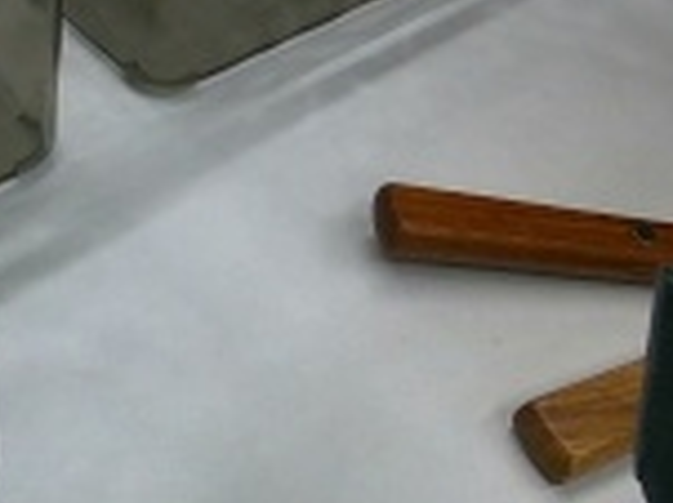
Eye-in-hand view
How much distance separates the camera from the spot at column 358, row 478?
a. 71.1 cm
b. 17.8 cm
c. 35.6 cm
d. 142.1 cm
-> b
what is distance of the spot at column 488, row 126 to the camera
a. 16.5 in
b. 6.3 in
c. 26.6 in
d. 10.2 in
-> d
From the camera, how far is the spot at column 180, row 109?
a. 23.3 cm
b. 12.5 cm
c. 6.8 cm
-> a
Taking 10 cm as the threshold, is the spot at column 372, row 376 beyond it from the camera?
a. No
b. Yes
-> b
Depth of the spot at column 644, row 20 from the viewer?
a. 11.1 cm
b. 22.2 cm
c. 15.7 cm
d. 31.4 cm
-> d
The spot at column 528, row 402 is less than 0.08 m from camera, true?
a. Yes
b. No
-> b
